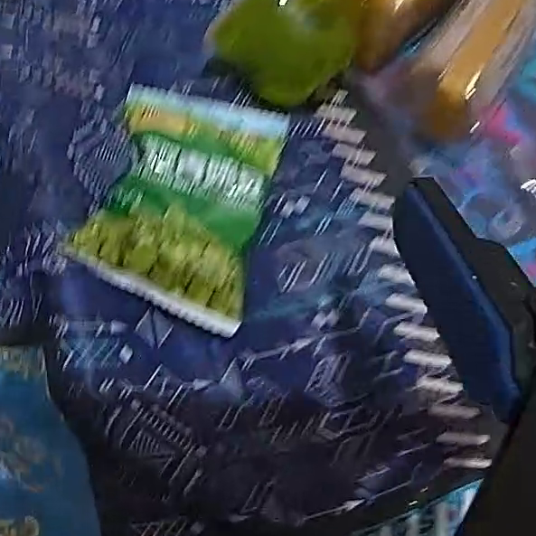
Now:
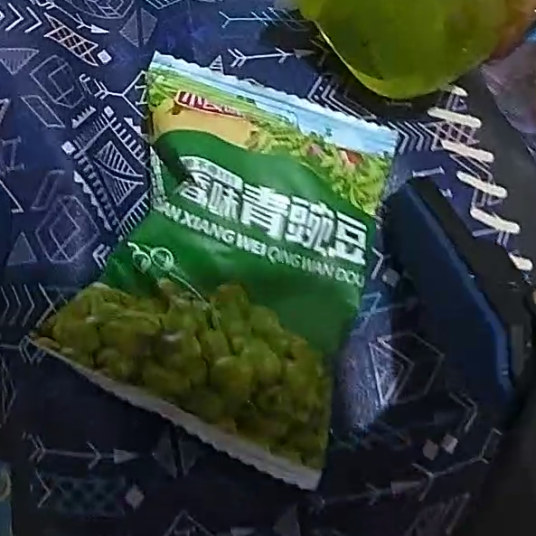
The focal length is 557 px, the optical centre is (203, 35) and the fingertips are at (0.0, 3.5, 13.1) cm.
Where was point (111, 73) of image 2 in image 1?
[105, 99]
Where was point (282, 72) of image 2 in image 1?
[216, 89]
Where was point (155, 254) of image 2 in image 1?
[128, 195]
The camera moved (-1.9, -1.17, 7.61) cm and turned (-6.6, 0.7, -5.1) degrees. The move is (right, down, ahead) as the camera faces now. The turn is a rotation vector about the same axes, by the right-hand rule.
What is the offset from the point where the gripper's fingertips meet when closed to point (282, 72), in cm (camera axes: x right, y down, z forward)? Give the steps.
In image 1: (216, 89)
Lens distortion: small
Corrected for the turn = (216, 89) rotated by (6.6, -0.7, 5.1) degrees = (207, 25)
Shift in x = 207 − 282 = -75 px
Pixels from centre = 207 − 203 = 4 px
Depth = (focal length × move right − pixels from centre × move ahead) ÷ shift = (557 × (-1.9) − 4 × 7.61) ÷ (-75) = (-1058.3 − 30.44) ÷ (-75) = -1088.74 ÷ (-75) = 14.5 cm
Right of the camera = (x − centre x) × depth ÷ focal length = (282 − 203) × 14.5 ÷ 557 = 2.1 cm
Down from the camera = (y − centre y) × depth ÷ focal length = (72 − 35) × 14.5 ÷ 557 = 1.0 cm
Offset = (right, down, depth) − fingertips = (2.1, 1.0, 14.5) − (0.0, 3.5, 13.1) = (2.1, -2.5, 1.4) cm
Between the fingers? no
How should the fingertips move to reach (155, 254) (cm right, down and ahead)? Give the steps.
In image 1: (128, 195)
Lens distortion: large, but it has little effect on this depth
Corrected for the turn = (128, 195) rotated by (6.6, -0.7, 5.1) degrees = (112, 120)
Shift in y = 120 − 254 = -134 px
Pixels from centre = 120 − 35 = 85 px
Depth = (focal length × move down − pixels from centre × move ahead) ÷ shift = (557 × (-1.17) − 85 × 7.61) ÷ (-134) = (-651.69 − 646.85) ÷ (-134) = -1298.54 ÷ (-134) = 9.7 cm
Right of the camera ≈ -0.9 cm
Down from the camera ≈ 4.0 cm
Offset = (right, down, depth) − fingertips = (-0.9, 4.0, 9.7) − (0.0, 3.5, 13.1) = (-0.9, 0.5, -3.4) cm
Between the fingers? maybe
